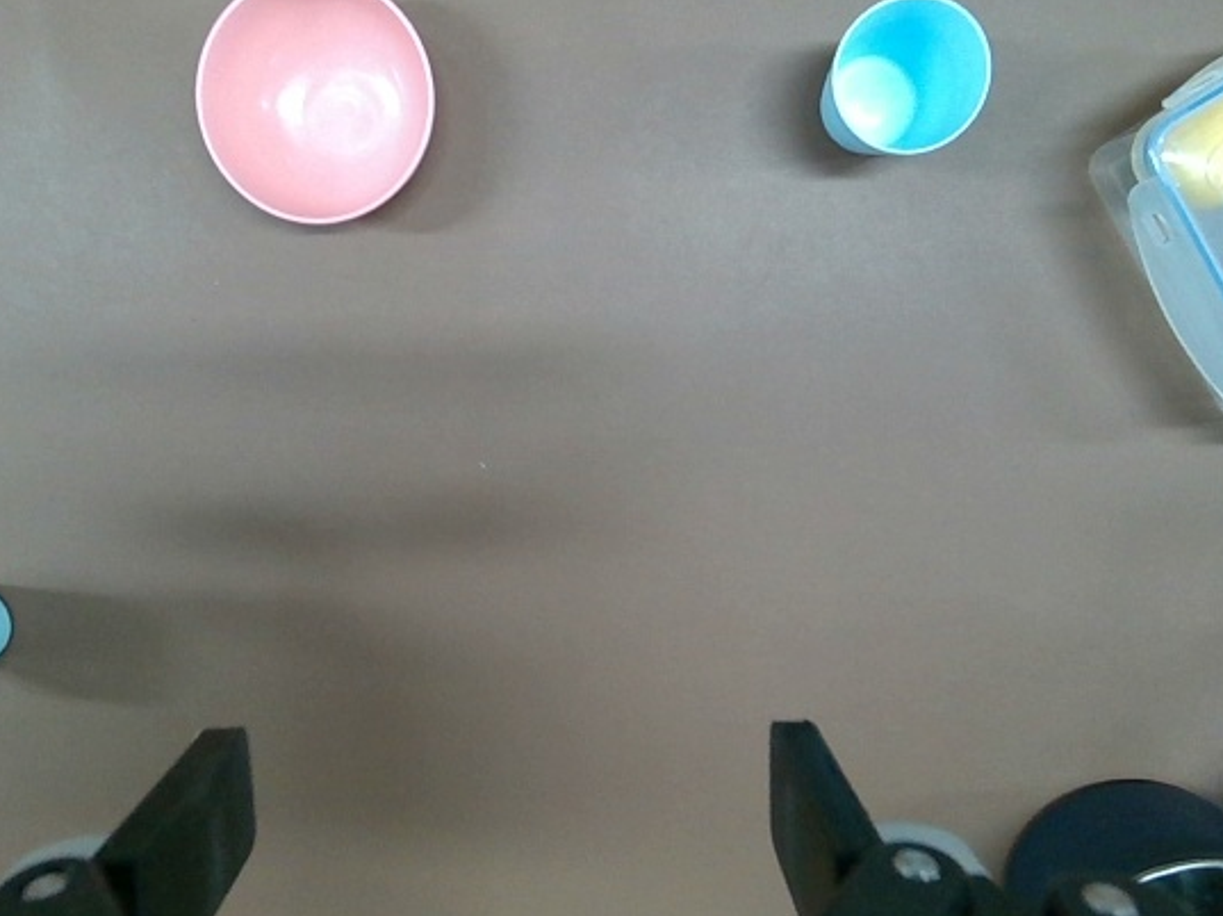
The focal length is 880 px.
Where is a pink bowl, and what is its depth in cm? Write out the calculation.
Location: (317, 90)
Opposite edges: (197, 95), (433, 95)
Apparent span = 433 - 197 = 236 px
Actual span ~ 13.1 cm
Depth = focal length * actual span / apparent span = 880 * 13.1 / 236 = 48.8 cm
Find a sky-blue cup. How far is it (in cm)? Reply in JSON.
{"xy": [909, 80], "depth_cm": 49.5}
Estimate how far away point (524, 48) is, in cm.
51.6
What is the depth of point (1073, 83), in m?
0.496
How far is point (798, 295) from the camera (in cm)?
52.8
